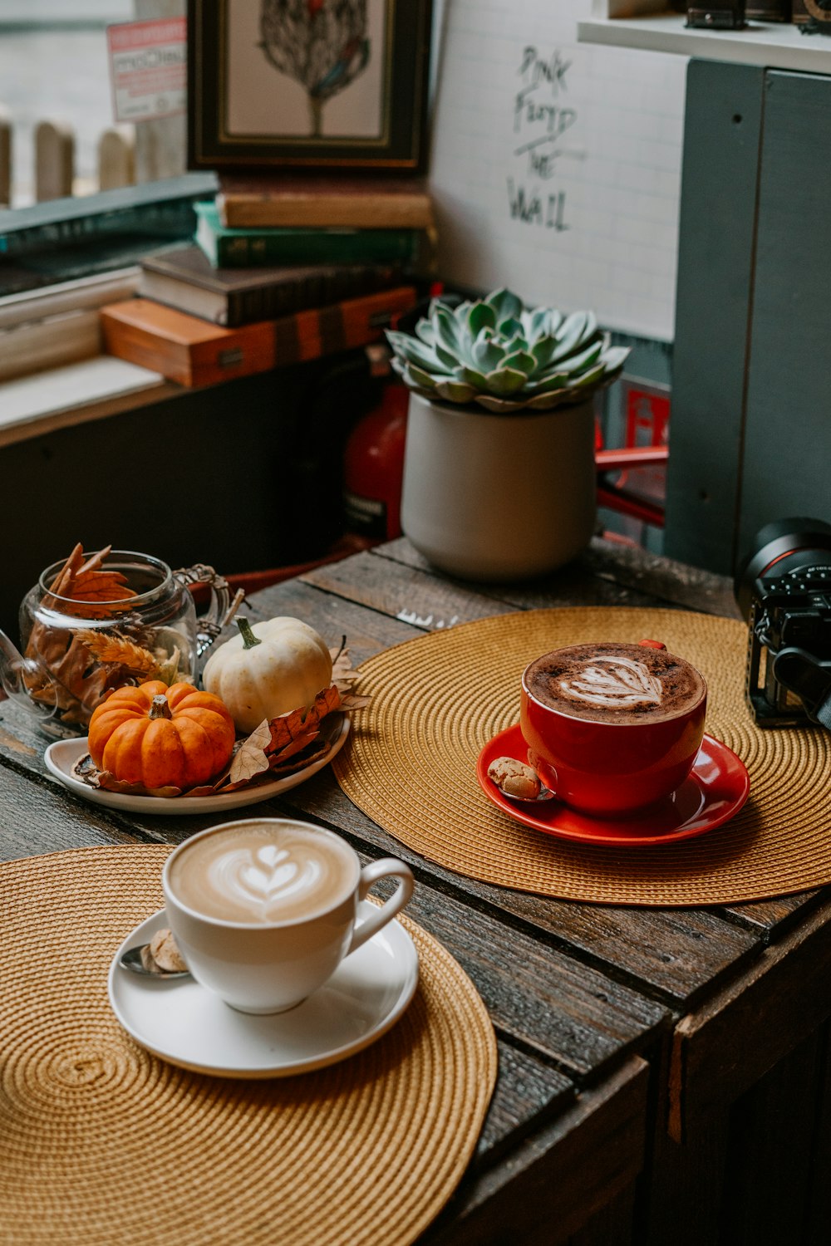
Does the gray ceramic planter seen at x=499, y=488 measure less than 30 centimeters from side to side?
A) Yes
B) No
A)
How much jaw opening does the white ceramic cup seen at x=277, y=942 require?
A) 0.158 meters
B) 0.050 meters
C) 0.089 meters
C)
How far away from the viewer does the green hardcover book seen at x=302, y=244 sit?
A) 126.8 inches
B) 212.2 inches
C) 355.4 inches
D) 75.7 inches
D)
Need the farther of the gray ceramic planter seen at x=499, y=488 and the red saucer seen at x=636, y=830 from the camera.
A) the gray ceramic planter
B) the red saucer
A)
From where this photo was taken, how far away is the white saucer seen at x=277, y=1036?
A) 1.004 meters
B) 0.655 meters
A)
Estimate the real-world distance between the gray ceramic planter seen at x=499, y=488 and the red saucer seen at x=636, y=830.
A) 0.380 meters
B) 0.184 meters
A)
